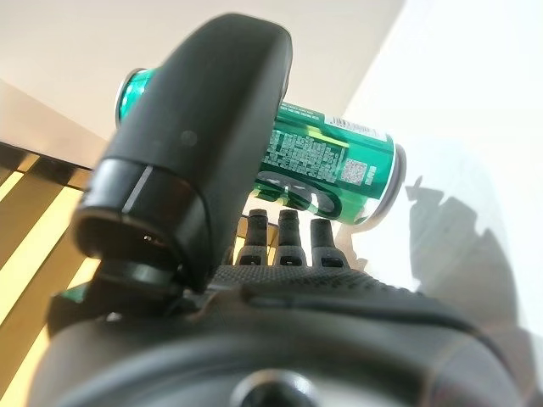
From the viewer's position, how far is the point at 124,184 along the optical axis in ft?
0.160

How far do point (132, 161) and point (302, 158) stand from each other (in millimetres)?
103

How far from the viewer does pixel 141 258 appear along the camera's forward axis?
0.172 ft

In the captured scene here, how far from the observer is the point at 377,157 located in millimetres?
135

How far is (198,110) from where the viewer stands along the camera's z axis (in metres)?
0.057

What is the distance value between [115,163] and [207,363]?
40 mm

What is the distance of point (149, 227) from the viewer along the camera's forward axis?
0.047 meters

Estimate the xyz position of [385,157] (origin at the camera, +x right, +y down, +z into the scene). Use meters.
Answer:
(0.070, -0.023, 0.134)

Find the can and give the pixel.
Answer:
[335, 165]

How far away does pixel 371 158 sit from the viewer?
0.443 feet

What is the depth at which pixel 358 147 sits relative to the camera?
136mm

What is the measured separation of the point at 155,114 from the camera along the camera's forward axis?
55mm

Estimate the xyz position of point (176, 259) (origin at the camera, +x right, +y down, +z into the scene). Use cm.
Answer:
(-1.5, 1.2, 5.2)
